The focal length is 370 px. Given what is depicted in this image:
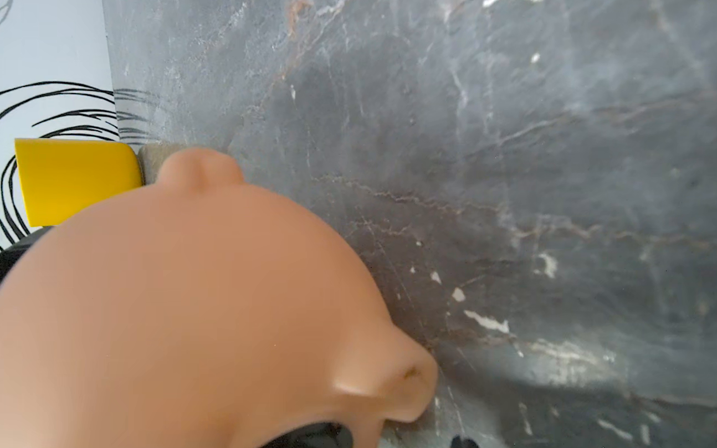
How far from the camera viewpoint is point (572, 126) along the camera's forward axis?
77 mm

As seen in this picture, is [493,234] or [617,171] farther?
[493,234]

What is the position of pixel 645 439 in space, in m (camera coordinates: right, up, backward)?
(0.059, -0.041, -0.069)

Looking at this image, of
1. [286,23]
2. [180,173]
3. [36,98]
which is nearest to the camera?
[180,173]

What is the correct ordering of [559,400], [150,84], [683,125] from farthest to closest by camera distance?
[150,84], [559,400], [683,125]

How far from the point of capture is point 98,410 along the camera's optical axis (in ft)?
0.242

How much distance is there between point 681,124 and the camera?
0.206 feet

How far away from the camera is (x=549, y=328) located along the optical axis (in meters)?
0.084

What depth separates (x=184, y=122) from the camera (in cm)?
29.3

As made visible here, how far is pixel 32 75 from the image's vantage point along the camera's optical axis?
53.0 centimetres

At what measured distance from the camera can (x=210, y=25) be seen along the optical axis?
233 mm

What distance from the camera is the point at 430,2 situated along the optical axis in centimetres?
10.4

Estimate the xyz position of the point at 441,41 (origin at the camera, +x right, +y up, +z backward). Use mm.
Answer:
(23, 46, -103)

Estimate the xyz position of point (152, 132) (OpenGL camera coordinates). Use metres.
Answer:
(-0.195, 0.080, -0.376)

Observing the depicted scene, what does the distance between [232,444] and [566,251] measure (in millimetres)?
82

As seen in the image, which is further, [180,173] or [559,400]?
[180,173]

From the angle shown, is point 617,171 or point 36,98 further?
point 36,98

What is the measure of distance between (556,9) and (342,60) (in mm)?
76

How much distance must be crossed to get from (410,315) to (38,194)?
40.9 centimetres

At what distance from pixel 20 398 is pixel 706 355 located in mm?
130

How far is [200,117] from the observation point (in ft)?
0.865

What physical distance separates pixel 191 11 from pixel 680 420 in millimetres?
299

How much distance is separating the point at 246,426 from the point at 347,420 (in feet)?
0.083
